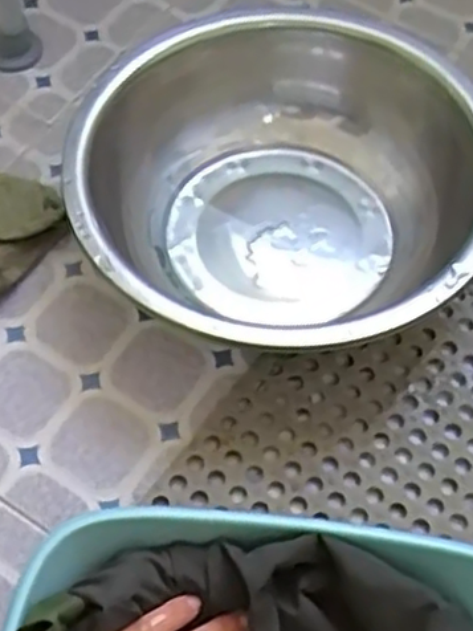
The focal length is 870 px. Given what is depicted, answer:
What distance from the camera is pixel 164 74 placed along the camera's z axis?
0.758 m

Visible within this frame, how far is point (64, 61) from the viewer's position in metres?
0.866

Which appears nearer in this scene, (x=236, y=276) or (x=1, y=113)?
(x=236, y=276)

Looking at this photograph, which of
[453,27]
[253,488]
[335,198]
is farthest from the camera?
[453,27]

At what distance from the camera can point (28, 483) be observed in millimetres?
630

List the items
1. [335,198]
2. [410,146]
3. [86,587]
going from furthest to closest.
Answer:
[335,198] → [410,146] → [86,587]

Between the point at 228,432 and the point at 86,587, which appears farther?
the point at 228,432

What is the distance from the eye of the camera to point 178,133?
77.7 cm

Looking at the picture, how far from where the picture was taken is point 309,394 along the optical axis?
678 mm

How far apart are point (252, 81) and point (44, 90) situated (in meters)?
0.208

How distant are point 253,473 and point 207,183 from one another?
11.22 inches

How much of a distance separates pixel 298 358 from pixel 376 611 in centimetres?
25.4

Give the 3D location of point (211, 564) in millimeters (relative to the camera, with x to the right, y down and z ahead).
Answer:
(-15, 146, 501)

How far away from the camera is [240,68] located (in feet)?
2.526

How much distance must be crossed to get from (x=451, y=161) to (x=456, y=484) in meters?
0.247

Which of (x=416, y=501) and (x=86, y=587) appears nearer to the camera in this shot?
(x=86, y=587)

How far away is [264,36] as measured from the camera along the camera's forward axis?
764 mm

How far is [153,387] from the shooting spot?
677 mm

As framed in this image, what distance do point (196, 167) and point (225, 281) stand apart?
12.4cm

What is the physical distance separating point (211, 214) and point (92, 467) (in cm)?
25.7

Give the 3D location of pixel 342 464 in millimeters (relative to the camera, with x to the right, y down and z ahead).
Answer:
(79, 111, 646)

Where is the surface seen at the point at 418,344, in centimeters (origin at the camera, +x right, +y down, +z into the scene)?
(14.7, 2.4, 71.0)

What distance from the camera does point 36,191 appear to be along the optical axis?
738 millimetres
